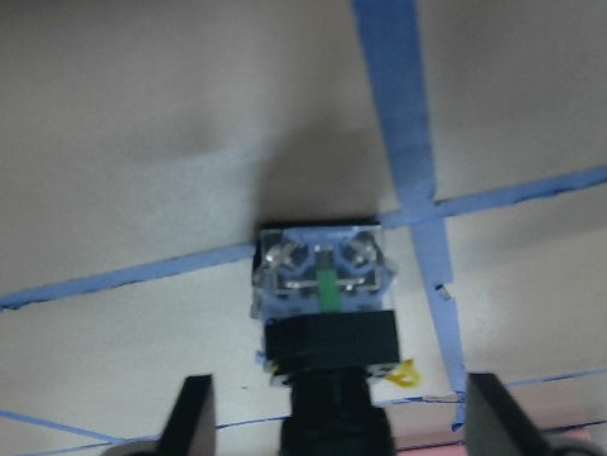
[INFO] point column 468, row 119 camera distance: 4.8 inches.
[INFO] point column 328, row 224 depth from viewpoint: 6.2 inches.
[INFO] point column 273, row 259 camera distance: 5.8 inches.
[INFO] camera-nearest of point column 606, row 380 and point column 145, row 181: Point column 145, row 181.
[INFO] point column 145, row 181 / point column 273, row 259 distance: 1.4 inches.
